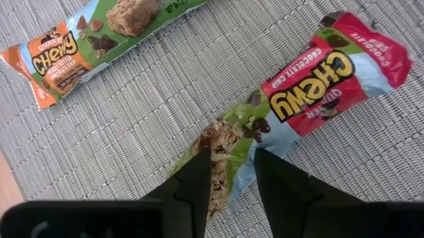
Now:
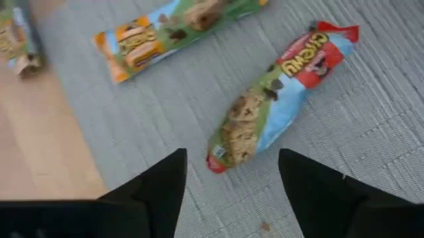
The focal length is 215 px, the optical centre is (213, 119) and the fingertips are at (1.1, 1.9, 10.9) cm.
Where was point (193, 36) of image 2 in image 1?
[125, 43]
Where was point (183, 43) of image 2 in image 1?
[114, 55]
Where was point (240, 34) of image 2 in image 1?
[190, 35]
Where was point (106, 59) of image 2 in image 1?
[26, 79]
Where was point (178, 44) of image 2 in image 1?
[108, 56]
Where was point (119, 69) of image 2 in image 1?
[43, 91]
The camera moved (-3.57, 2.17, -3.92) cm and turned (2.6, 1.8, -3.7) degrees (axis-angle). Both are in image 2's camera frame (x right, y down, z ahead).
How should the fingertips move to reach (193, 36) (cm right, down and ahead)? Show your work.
Match in image 1: (125, 43)
Lens distortion: small
Corrected for the turn = (125, 43) rotated by (-2.6, -1.8, 3.7) degrees = (123, 47)
Parallax in x = 123 - 193 = -70 px
Pixels from centre = 123 - 213 = -90 px
Depth = (focal length × move right - pixels from centre × move ahead) / parallax = (215 × (-3.57) - (-90) × (-3.92)) / (-70) = (-767.55 - 352.8) / (-70) = -1120.35 / (-70) = 16.0 cm
Right of the camera = (x - centre x) × depth / focal length = (193 - 213) × 16.0 / 215 = -1.5 cm
Down from the camera = (y - centre y) × depth / focal length = (36 - 119) × 16.0 / 215 = -6.2 cm
Offset = (right, down, depth) - fingertips = (-1.5, -6.2, 16.0) - (1.1, 1.9, 10.9) = (-2.6, -8.1, 5.1) cm
Between the fingers? no
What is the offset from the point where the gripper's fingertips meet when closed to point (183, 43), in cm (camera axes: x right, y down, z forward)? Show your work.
Match in image 1: (114, 55)
Lens distortion: small
Corrected for the turn = (114, 55) rotated by (-2.6, -1.8, 3.7) degrees = (111, 58)
Parallax in x = 111 - 183 = -72 px
Pixels from centre = 111 - 213 = -102 px
Depth = (focal length × move right - pixels from centre × move ahead) / parallax = (215 × (-3.57) - (-102) × (-3.92)) / (-72) = (-767.55 - 399.84) / (-72) = -1167.39 / (-72) = 16.2 cm
Right of the camera = (x - centre x) × depth / focal length = (183 - 213) × 16.2 / 215 = -2.3 cm
Down from the camera = (y - centre y) × depth / focal length = (43 - 119) × 16.2 / 215 = -5.7 cm
Offset = (right, down, depth) - fingertips = (-2.3, -5.7, 16.2) - (1.1, 1.9, 10.9) = (-3.4, -7.6, 5.3) cm
Between the fingers? no
